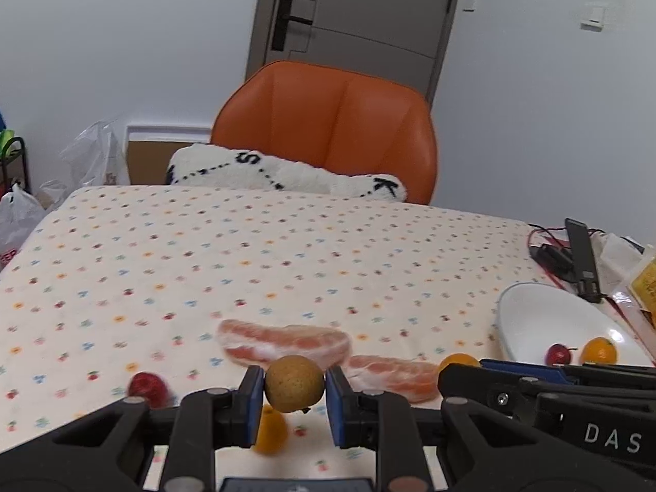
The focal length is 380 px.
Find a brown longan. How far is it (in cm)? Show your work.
Position in the image: (293, 383)
Opposite edges: (294, 355), (294, 411)
Size in pixels = 411 − 355 = 56 px
Physical size ≈ 2.3 cm
Distance from the camera = focal length × physical size ÷ size in pixels = 380 × 2.3 ÷ 56 = 15.6 cm
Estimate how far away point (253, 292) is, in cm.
30.2
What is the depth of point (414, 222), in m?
0.478
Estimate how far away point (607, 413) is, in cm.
8.3
